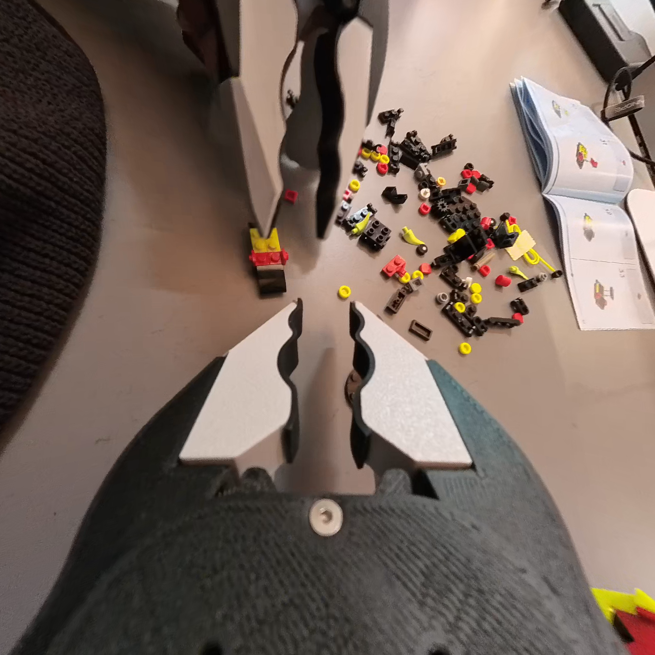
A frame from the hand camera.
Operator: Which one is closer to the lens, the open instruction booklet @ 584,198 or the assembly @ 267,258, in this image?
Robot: The assembly
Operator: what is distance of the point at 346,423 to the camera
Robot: 6.4 inches
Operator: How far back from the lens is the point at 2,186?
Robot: 4.3 inches
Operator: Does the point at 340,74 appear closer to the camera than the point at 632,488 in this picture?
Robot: Yes
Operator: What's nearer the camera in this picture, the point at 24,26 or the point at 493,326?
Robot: The point at 24,26
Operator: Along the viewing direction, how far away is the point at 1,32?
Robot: 4.7 inches
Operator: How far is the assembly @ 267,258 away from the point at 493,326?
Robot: 6.8 inches
